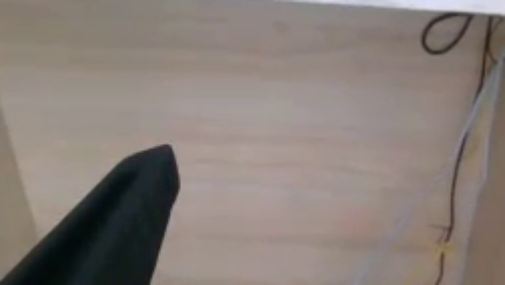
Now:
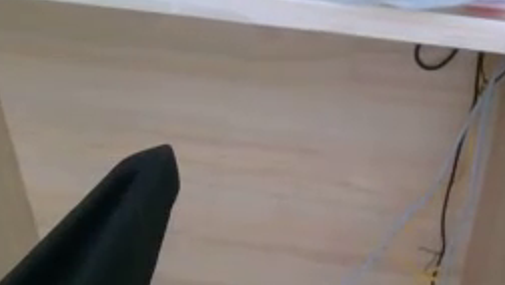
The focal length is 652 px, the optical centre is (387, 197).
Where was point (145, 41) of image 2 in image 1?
[158, 43]
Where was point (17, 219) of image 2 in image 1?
[24, 233]
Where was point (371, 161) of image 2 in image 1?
[383, 146]
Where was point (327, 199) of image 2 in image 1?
[340, 186]
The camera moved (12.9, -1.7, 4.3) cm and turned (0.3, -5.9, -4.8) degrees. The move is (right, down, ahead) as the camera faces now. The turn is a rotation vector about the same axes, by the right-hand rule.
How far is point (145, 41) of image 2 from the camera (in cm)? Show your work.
Match in image 1: (158, 43)
Lens distortion: small
Corrected for the turn = (158, 43) rotated by (-0.3, 5.9, 4.8) degrees = (244, 36)
Parallax in x = 244 - 145 = 99 px
Pixels from centre = 244 - 387 = -143 px
Depth = (focal length * move right - pixels from centre * move ahead) / parallax = (652 * 12.9 - (-143) * 4.3) / 99 = (8410.8 - (-614.9)) / 99 = 9025.7 / 99 = 91.2 cm
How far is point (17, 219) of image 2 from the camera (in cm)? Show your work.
Match in image 1: (24, 233)
Lens distortion: small
Corrected for the turn = (24, 233) rotated by (-0.3, 5.9, 4.8) degrees = (106, 208)
Parallax in x = 106 - 17 = 89 px
Pixels from centre = 106 - 387 = -281 px
Depth = (focal length * move right - pixels from centre * move ahead) / parallax = (652 * 12.9 - (-281) * 4.3) / 89 = (8410.8 - (-1208.3)) / 89 = 9619.1 / 89 = 108.1 cm
